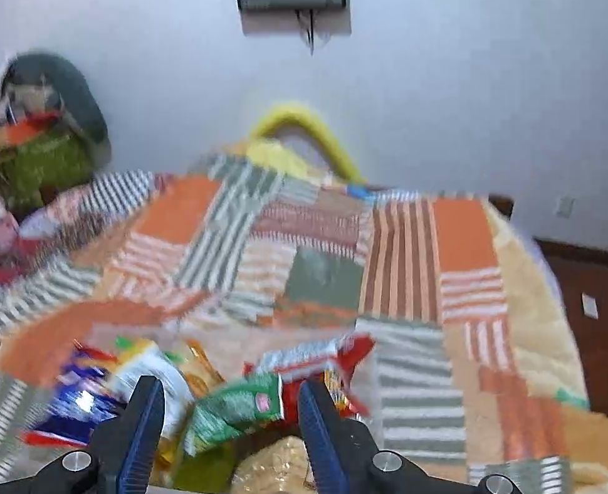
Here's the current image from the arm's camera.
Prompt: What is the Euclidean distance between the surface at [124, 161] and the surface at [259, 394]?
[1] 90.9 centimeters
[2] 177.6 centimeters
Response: 2

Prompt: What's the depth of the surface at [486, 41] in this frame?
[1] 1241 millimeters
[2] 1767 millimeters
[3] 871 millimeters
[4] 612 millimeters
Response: 1

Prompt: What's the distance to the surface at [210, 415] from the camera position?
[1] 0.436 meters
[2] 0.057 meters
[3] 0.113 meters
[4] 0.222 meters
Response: 4

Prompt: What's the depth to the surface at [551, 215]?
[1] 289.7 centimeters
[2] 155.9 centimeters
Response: 2

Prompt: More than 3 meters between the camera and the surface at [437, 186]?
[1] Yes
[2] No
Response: 2

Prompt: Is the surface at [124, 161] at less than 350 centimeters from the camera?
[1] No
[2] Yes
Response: 2

